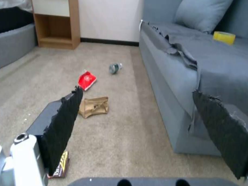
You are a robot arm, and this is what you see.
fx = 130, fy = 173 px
true distance the paper at pixel [93, 106] to the spot at [74, 43]: 42.4in
depth of the spot at [197, 170]: 21.4in
the spot at [74, 43] depth beyond the spot at [236, 153]: 59.5in
